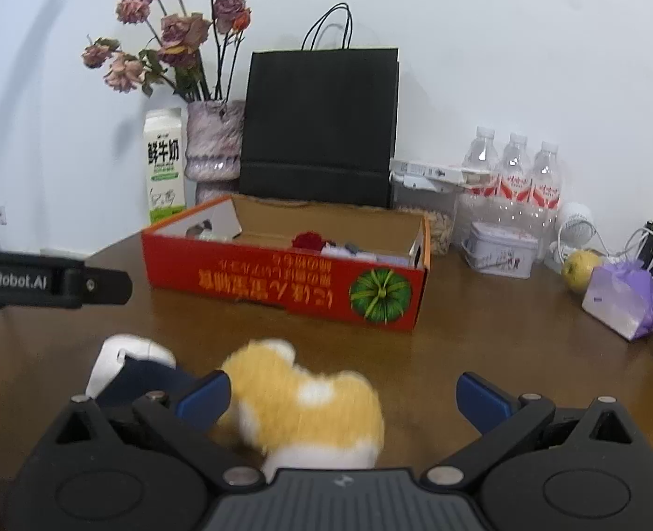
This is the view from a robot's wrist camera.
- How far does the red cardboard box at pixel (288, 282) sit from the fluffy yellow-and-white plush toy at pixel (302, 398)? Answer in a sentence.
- The distance separating the fluffy yellow-and-white plush toy at pixel (302, 398) and the red cardboard box at pixel (288, 282) is roughly 18.8cm.
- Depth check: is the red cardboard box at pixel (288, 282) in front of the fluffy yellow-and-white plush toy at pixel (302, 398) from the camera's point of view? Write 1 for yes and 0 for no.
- 0
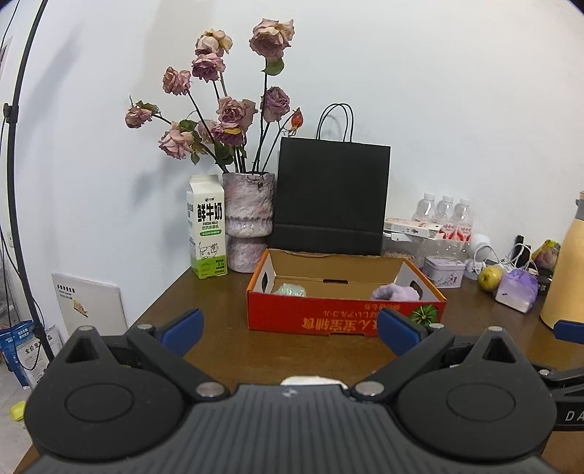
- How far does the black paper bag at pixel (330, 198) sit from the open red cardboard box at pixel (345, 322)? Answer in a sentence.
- The distance separating the open red cardboard box at pixel (345, 322) and the black paper bag at pixel (330, 198) is roughly 29.5cm.
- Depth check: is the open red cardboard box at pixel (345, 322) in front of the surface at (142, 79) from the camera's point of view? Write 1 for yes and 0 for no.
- 1
